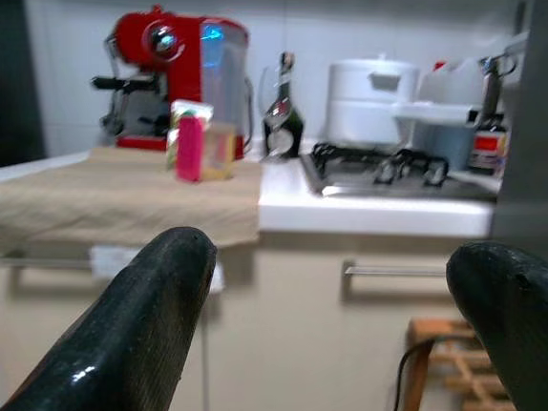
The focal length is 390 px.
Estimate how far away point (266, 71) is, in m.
0.982
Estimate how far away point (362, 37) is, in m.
0.972
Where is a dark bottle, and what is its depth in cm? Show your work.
Location: (491, 133)
Opposite edges: (483, 173), (496, 114)
Size in the image = sqrt((496 - 483)**2 + (173 - 114)**2) = 60 px
Real size ~ 13.3 cm
Distance = focal length * real size / size in the image = 390 * 13.3 / 60 = 86.5 cm
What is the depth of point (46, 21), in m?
0.918
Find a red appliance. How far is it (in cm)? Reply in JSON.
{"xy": [198, 52], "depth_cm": 74.9}
